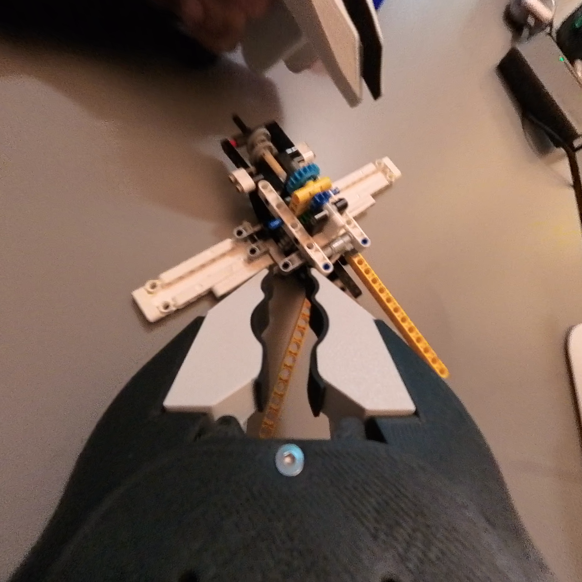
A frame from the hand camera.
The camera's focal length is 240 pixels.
Looking at pixel (163, 558) and pixel (202, 67), what sits nearer the lens is pixel (163, 558).
Pixel (205, 195) is more remote from the camera than pixel (356, 339) by ten centimetres.
Measured from the camera, pixel (285, 322) is eighteen centimetres away.
Pixel (14, 443) and pixel (28, 24) are twenty-seven centimetres apart.
Ranking pixel (28, 24) and pixel (14, 443) by depth, the farther comes out as pixel (28, 24).
